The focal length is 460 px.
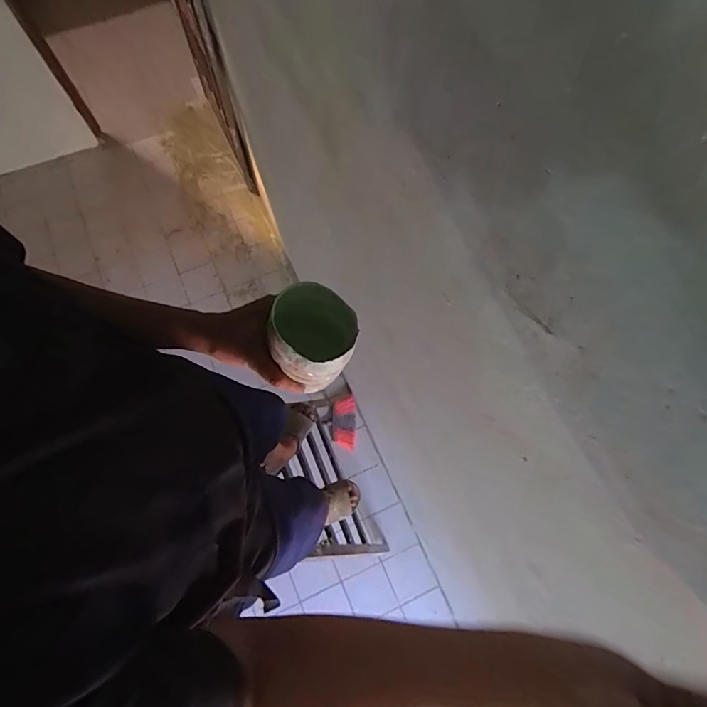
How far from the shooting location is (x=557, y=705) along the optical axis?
33.0 cm

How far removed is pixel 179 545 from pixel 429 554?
2103mm

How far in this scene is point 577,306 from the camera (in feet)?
1.482

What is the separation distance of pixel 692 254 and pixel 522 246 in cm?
19.6

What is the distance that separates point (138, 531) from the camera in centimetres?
29.2

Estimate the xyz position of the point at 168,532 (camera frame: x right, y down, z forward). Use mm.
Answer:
(-132, 128, 328)

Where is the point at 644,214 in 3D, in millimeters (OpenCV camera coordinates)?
(214, -102, 338)

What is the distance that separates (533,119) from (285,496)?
69.2 centimetres

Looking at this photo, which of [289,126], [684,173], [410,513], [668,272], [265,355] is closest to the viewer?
[684,173]

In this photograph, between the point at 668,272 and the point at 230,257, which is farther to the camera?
the point at 230,257

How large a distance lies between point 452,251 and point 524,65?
30.6 cm

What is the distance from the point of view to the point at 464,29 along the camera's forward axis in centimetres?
44.9

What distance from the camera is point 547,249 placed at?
0.453 metres

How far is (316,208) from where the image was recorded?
1.498 m

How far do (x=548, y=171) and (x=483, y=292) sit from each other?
235mm

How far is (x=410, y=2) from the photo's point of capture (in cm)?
54.2

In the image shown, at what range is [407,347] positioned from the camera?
3.675ft

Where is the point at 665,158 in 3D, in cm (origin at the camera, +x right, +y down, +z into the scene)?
(20.8, -13.0, 30.7)

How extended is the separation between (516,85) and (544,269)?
0.175 metres

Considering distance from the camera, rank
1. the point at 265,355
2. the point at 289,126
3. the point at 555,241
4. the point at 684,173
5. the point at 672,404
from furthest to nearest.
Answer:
the point at 289,126, the point at 265,355, the point at 555,241, the point at 672,404, the point at 684,173

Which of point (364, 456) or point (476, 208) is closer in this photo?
point (476, 208)

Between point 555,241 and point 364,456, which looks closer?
point 555,241

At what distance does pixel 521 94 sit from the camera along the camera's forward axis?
1.328 feet
